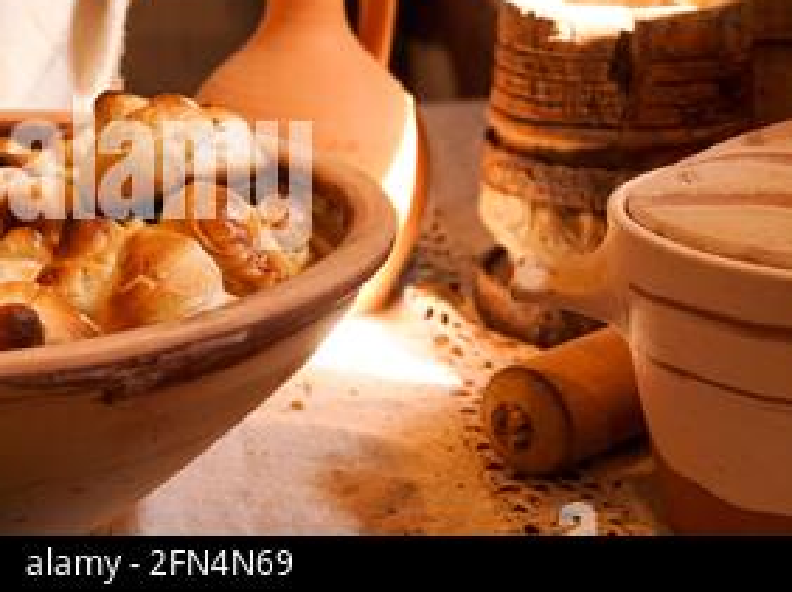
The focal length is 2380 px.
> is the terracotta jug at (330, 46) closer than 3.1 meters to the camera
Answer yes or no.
Yes
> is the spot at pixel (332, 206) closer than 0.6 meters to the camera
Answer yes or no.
No
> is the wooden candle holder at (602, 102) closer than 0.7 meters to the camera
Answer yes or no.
No
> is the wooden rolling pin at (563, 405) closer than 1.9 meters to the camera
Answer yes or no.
Yes
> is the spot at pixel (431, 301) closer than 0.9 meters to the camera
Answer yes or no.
No
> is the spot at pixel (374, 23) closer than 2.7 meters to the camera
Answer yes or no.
Yes
